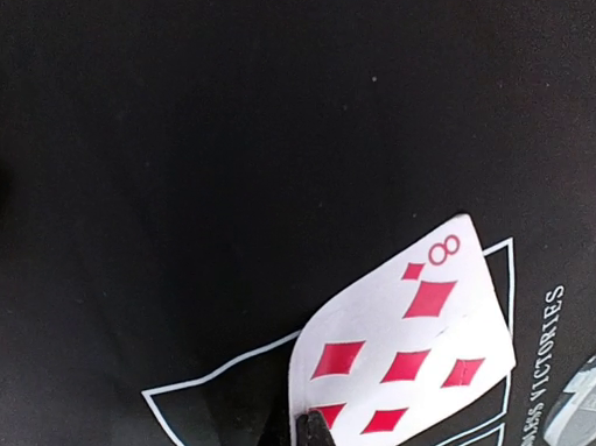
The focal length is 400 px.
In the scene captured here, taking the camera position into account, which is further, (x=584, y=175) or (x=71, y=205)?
(x=584, y=175)

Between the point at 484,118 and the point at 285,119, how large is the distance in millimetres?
43

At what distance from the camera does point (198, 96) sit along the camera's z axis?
0.208 feet

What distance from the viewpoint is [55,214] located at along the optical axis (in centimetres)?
6.4

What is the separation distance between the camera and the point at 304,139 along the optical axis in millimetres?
70

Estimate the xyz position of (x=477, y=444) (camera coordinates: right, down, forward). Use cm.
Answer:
(6.5, 7.9, 11.7)

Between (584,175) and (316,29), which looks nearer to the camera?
(316,29)

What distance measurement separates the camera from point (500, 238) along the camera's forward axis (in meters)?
0.088

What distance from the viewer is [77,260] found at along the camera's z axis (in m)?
0.067

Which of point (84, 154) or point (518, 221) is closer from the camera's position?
point (84, 154)

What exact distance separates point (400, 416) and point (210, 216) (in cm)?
7.4

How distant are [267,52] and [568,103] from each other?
0.245 ft

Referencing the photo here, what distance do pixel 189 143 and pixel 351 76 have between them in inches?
1.22

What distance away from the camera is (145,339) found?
7.5 cm

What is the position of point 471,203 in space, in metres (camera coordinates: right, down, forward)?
(0.038, -0.004, 0.082)

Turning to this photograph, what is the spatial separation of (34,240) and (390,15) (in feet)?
0.259

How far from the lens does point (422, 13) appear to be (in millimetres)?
67

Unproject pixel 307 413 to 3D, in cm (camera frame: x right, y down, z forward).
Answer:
(0.2, 4.5, 8.7)

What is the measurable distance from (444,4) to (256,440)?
110mm

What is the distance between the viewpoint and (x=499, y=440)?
0.397 ft

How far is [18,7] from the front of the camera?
5.0cm
